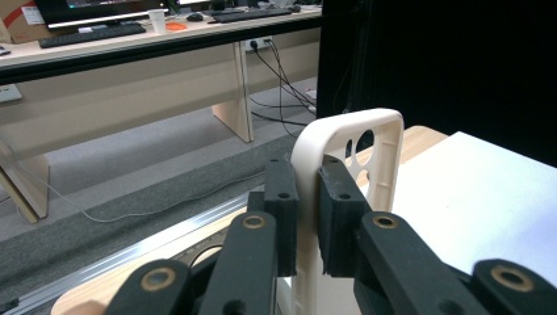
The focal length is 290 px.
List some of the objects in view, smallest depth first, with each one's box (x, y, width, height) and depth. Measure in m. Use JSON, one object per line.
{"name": "wooden desk", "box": [51, 126, 396, 189], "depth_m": 0.393}
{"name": "white board", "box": [393, 133, 164, 153], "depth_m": 0.469}
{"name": "wooden desk", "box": [0, 10, 321, 212], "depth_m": 1.282}
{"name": "white cup", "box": [147, 9, 20, 25], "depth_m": 1.351}
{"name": "black keyboard", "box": [38, 24, 108, 25], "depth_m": 1.389}
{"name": "black keyboard", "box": [213, 9, 79, 15], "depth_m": 1.554}
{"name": "black computer mouse", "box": [187, 13, 17, 8], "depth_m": 1.605}

